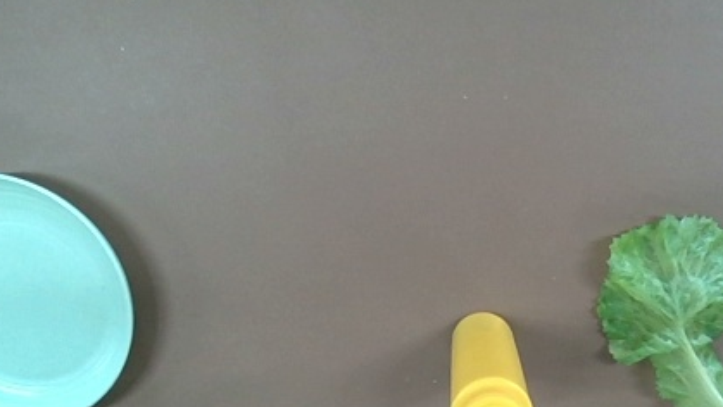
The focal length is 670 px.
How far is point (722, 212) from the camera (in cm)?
49.2
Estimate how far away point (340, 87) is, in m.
0.471
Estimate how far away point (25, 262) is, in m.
0.504
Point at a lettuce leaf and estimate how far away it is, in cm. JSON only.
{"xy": [677, 309], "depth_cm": 48.9}
